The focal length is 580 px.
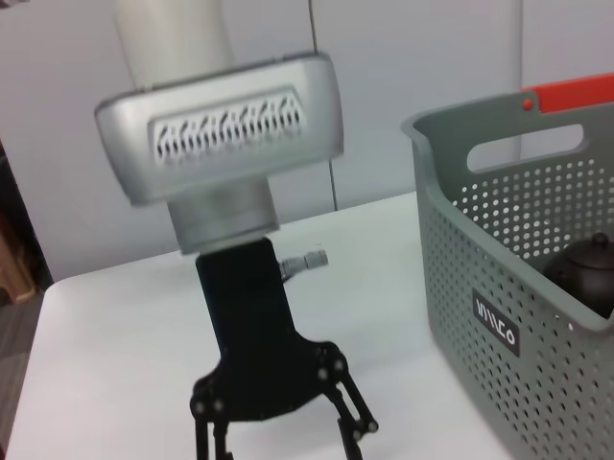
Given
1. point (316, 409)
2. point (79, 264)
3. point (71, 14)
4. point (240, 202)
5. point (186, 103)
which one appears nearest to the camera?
point (186, 103)

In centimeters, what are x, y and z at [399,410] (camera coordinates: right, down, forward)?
(6.6, 13.5, 44.6)

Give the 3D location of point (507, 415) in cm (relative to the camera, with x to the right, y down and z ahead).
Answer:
(12.4, 11.6, 37.4)

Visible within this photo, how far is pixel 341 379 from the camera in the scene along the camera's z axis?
343mm

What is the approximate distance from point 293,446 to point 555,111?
356 mm

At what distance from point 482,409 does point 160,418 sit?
252 millimetres

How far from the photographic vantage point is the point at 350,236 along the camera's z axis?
0.727 m

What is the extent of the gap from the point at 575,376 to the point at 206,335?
367 millimetres

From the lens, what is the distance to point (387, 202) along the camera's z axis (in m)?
0.806

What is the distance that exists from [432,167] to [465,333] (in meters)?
0.121

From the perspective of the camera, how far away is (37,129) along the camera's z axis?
691 mm

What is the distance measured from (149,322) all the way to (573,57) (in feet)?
2.096

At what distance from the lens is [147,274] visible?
709 mm

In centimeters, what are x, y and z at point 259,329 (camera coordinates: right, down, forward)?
(-3.0, 5.3, 32.2)

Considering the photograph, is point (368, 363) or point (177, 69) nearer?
point (177, 69)

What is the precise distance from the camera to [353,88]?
75.2 centimetres

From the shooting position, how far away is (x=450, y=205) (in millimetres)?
392

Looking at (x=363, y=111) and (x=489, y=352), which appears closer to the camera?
(x=489, y=352)

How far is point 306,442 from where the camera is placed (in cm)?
43.0

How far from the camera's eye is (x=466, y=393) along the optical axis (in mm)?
452

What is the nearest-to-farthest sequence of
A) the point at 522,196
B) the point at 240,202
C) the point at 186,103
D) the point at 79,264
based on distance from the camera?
the point at 186,103 → the point at 240,202 → the point at 522,196 → the point at 79,264

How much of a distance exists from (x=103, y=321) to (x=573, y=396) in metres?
0.483

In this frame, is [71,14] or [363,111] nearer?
[71,14]
